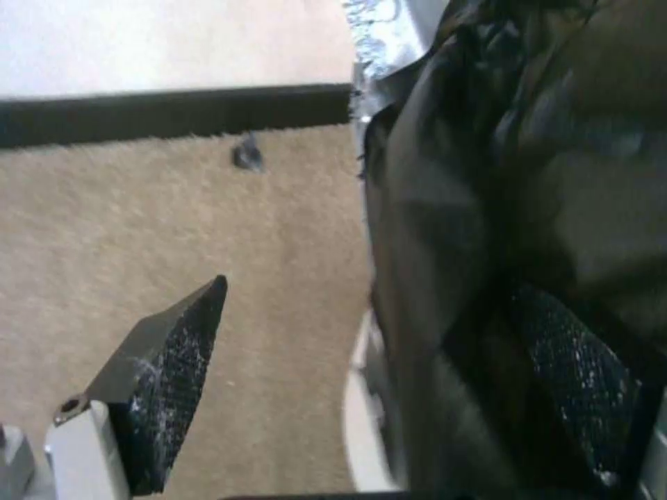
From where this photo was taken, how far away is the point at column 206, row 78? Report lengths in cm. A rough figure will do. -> 42 cm.
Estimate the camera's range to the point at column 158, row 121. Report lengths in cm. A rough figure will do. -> 43 cm.
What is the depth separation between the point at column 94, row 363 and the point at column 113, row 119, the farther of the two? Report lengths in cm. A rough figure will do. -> 8 cm.
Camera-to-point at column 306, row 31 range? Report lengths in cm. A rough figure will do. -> 40 cm.
